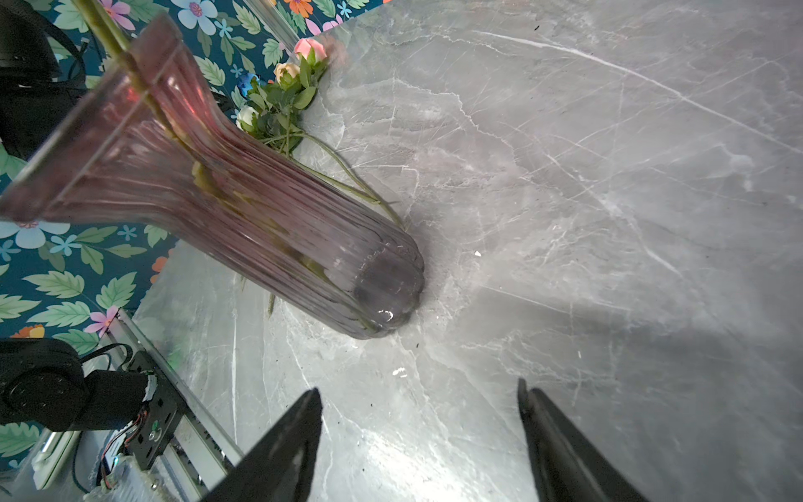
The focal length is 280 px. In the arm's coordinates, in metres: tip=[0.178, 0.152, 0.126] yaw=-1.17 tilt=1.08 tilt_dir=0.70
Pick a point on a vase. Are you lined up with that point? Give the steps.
Vase: pixel (272, 222)
Spot straight below the gripper: (504, 414)
Error right in the picture ≈ -0.075 m
Error up in the picture ≈ 0.081 m
Picture right, in the arm's axes = (cos(yaw), sin(yaw)) = (cos(-1.17), sin(-1.17)) = (0.390, -0.921)
Picture up, in the arm's axes = (-sin(yaw), cos(yaw)) = (0.921, 0.390)
Move = error right * picture right + error up * picture up = -0.075 * (0.390, -0.921) + 0.081 * (0.921, 0.390) = (0.045, 0.101) m
Target = tip + move = (0.178, 0.152) + (0.045, 0.101) = (0.223, 0.253) m
Distance to move = sqrt(0.045^2 + 0.101^2) = 0.111 m
Lined up (within 0.02 m)? 0.111 >= 0.02, so no
